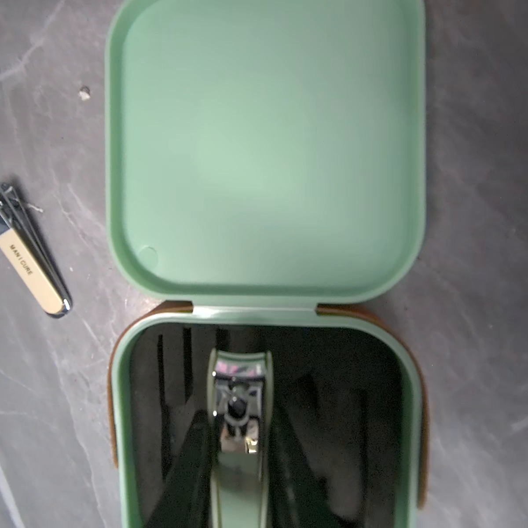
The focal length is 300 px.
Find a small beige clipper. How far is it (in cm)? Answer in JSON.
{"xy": [2, 213], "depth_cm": 12.3}
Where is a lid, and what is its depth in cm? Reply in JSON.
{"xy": [266, 97], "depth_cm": 10.4}
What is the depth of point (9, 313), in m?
0.137
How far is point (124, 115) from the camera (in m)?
0.113
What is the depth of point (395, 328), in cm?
11.0
